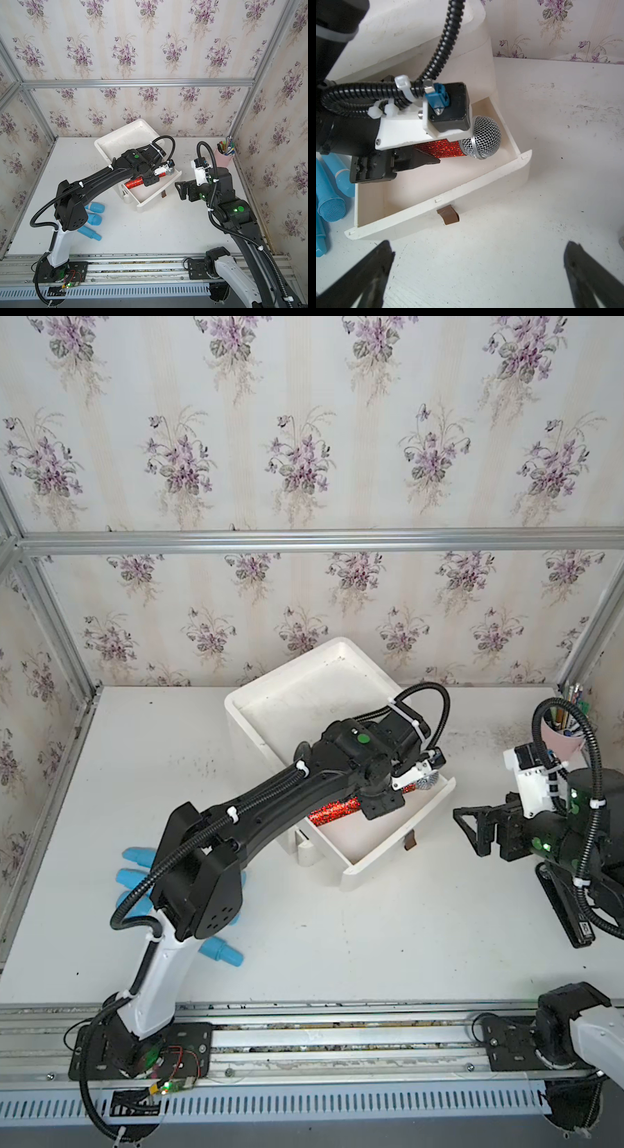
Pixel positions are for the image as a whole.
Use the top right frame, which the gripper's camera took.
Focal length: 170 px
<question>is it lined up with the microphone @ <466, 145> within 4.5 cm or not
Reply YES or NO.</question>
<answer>YES</answer>
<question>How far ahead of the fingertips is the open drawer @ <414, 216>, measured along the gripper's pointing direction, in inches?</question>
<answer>4.2 in ahead.</answer>
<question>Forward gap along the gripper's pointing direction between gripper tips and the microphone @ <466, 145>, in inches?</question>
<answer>6.6 in in the pointing direction.</answer>
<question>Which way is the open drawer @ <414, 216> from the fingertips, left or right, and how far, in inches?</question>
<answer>Something like 3.3 in left.</answer>
